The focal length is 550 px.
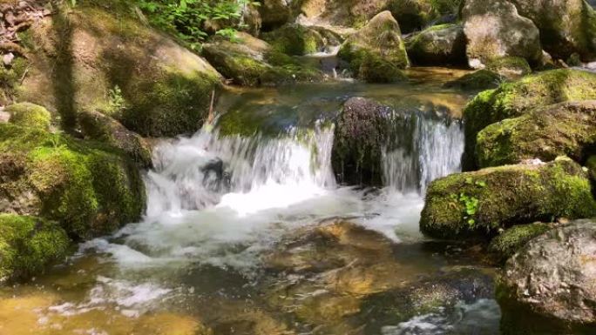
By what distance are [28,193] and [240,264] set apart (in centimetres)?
231

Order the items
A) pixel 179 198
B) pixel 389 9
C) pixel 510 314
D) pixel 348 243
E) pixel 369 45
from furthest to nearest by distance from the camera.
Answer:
pixel 389 9, pixel 369 45, pixel 179 198, pixel 348 243, pixel 510 314

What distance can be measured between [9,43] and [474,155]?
21.6 ft

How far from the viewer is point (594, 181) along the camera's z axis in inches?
227

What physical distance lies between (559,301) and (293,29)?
44.8 feet

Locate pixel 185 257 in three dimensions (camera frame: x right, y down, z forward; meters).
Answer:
(-1.15, 0.91, 5.59)

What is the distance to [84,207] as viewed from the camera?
19.3 ft

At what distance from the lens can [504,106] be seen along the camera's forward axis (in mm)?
7211

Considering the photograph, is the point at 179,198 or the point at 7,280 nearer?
the point at 7,280

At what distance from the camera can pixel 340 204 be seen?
736cm

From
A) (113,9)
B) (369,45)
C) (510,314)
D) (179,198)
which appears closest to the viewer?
(510,314)

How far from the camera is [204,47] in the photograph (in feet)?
36.2

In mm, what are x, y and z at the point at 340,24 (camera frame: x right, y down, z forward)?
(1689, -5713, 22000)

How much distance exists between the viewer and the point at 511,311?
3295 mm

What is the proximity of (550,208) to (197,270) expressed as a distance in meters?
3.46

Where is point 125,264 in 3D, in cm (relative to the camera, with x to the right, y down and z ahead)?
(-168, 95, 536)

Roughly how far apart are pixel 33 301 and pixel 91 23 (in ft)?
17.0

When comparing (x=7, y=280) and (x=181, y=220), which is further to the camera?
(x=181, y=220)

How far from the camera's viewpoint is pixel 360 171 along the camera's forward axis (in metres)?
8.10

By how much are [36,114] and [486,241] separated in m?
5.74

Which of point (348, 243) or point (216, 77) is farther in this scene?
point (216, 77)

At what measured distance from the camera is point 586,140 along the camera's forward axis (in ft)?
19.7

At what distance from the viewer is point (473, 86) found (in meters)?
10.3
